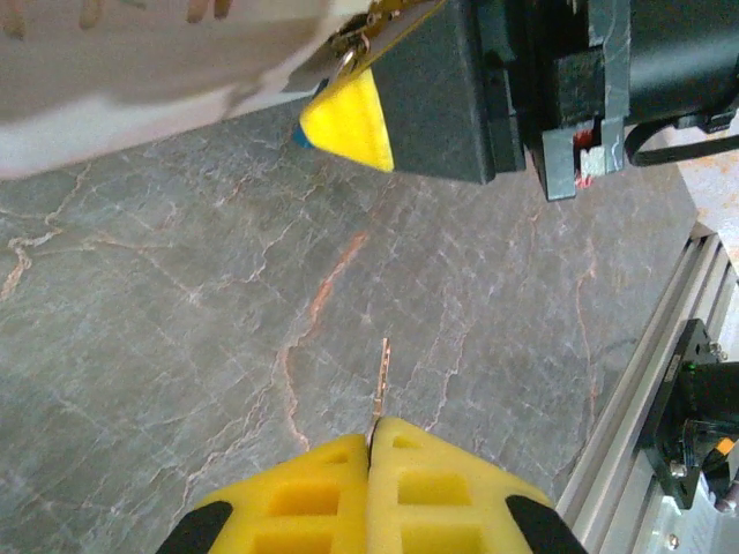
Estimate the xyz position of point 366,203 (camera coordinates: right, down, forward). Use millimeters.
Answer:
(1, -37, 227)

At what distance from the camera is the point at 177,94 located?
137 millimetres

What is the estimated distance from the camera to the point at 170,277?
161 millimetres

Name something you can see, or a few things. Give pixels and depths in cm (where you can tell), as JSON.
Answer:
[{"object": "pink illustrated box", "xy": [116, 104], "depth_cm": 12.4}, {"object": "aluminium rail", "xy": [647, 392], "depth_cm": 36.9}, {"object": "key", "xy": [382, 381]}, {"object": "padlock", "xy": [299, 136]}]

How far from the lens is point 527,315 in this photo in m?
0.289

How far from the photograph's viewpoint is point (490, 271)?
27.7 centimetres

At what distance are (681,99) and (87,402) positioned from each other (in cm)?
20.7

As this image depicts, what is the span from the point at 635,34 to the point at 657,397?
340mm

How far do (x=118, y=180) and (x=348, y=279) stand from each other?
0.100m

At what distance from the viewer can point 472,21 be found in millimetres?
128

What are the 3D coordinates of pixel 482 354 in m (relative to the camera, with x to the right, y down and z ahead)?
(0.066, 0.043, 0.254)

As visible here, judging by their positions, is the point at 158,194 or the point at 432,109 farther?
the point at 158,194

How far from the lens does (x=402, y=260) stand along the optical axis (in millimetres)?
234

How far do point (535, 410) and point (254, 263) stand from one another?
0.192 meters

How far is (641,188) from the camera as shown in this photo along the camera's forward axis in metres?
0.471

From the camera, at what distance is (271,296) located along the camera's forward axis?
18.4 cm

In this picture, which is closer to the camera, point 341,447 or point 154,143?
point 341,447
